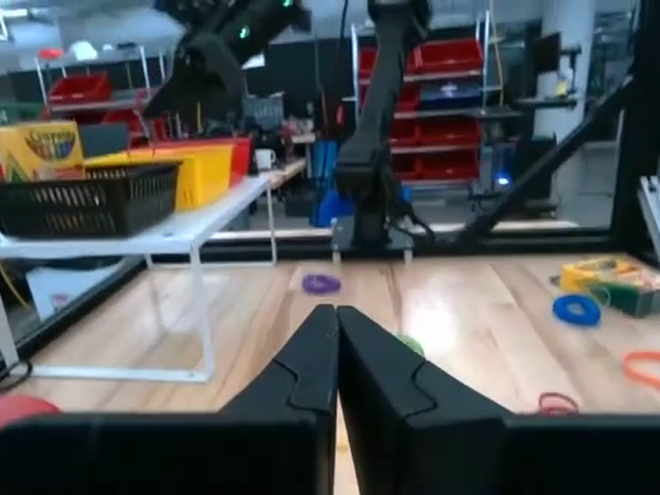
Distance of the spot at [167, 237] from the lens? Reply in plain English.

Approximately 36.2cm.

Is the spot at [524, 157] out past 200cm from the camera?

yes

Of the spot at [334, 329] and the spot at [656, 22], which is a longer way from the camera? Reply in plain English.

My answer is the spot at [656, 22].

Of the spot at [389, 314] and the spot at [475, 242], which one is farther from the camera? Reply in plain English.

The spot at [475, 242] lies farther out.

If I'm looking through this camera, how far away is the spot at [616, 399]? Reply in plain English.

Close to 35.7cm.

How far apart are the spot at [389, 314] and the spot at [167, 237] in real space, point to point? Reply in plain English.

Just about 26.7cm.

